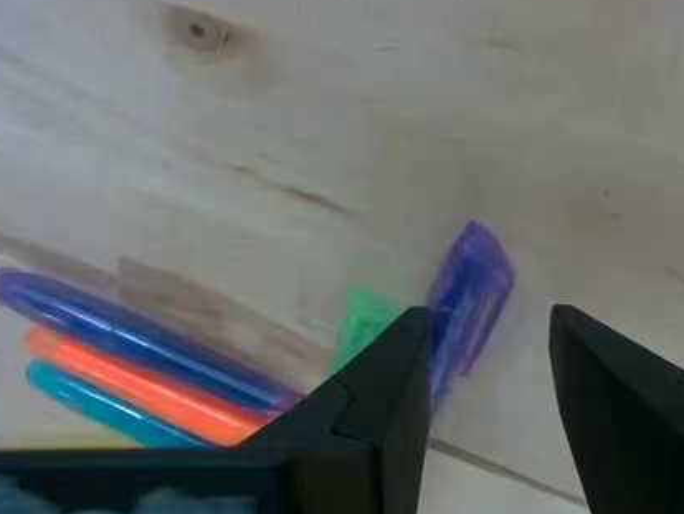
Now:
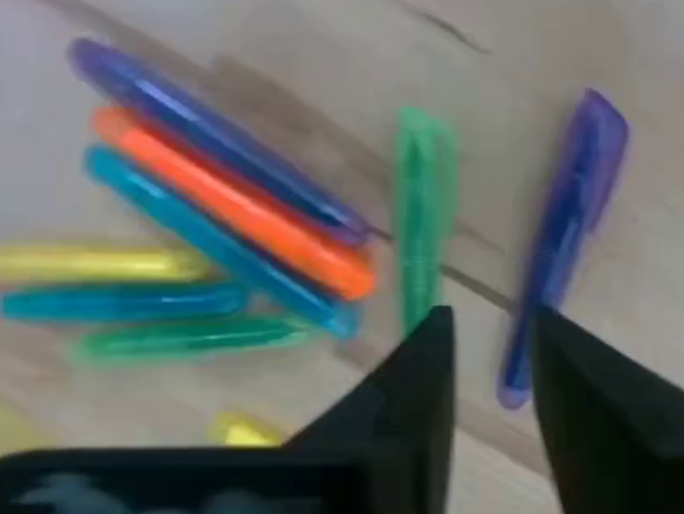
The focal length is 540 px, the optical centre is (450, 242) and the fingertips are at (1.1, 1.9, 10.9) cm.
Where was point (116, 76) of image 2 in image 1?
[32, 300]
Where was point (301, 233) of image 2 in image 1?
[233, 420]
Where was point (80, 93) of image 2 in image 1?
[8, 317]
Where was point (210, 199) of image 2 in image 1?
[142, 397]
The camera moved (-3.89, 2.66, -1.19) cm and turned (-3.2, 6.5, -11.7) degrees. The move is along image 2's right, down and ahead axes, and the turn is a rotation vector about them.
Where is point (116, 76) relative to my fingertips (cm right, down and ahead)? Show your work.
Same point in image 1: (32, 300)
Lens distortion: small
Corrected for the turn = (32, 300) rotated by (3.2, -6.5, 11.7) degrees = (-76, 173)
Shift in x = -76 - 116 = -192 px
Pixels from centre = -76 - 450 = -526 px
Depth = (focal length * move right - pixels from centre * move ahead) / shift = (540 * (-3.89) - (-526) * (-1.19)) / (-192) = (-2100.6 - 625.94) / (-192) = -2726.54 / (-192) = 14.2 cm
Right of the camera = (x - centre x) * depth / focal length = (116 - 450) * 14.2 / 540 = -8.8 cm
Down from the camera = (y - centre y) * depth / focal length = (76 - 242) * 14.2 / 540 = -4.4 cm
Offset = (right, down, depth) - fingertips = (-8.8, -4.4, 14.2) - (1.1, 1.9, 10.9) = (-9.9, -6.3, 3.3) cm
Between the fingers? no
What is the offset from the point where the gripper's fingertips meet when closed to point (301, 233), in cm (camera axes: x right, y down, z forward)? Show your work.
Same point in image 1: (233, 420)
Lens distortion: small
Corrected for the turn = (233, 420) rotated by (3.2, -6.5, 11.7) degrees = (132, 341)
Shift in x = 132 - 301 = -169 px
Pixels from centre = 132 - 450 = -318 px
Depth = (focal length * move right - pixels from centre * move ahead) / shift = (540 * (-3.89) - (-318) * (-1.19)) / (-169) = (-2100.6 - 378.42) / (-169) = -2479.02 / (-169) = 14.7 cm
Right of the camera = (x - centre x) * depth / focal length = (301 - 450) * 14.7 / 540 = -4.1 cm
Down from the camera = (y - centre y) * depth / focal length = (233 - 242) * 14.7 / 540 = -0.2 cm
Offset = (right, down, depth) - fingertips = (-4.1, -0.2, 14.7) - (1.1, 1.9, 10.9) = (-5.2, -2.1, 3.8) cm
Between the fingers? no
